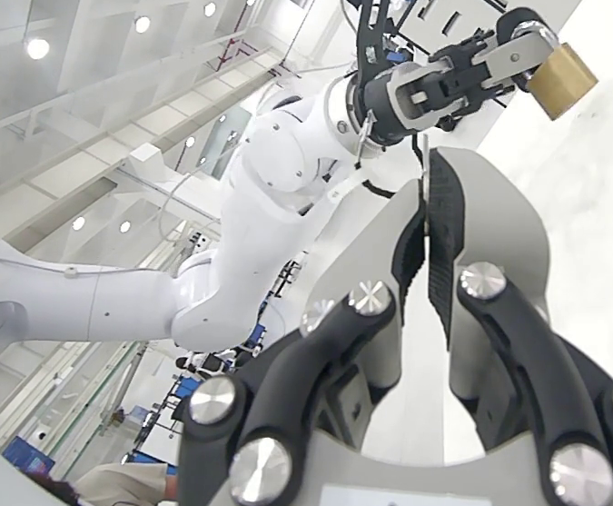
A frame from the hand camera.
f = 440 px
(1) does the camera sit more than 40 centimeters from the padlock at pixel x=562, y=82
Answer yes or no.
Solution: No.
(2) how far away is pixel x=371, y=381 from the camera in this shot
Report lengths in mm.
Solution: I'd estimate 92 millimeters.
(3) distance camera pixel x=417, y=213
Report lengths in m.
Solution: Close to 0.110 meters.
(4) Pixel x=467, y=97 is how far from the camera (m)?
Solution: Somewhere near 0.285 meters.
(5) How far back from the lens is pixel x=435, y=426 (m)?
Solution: I'd say 0.356 meters.
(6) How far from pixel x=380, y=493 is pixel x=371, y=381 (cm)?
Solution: approx 3.3 centimeters
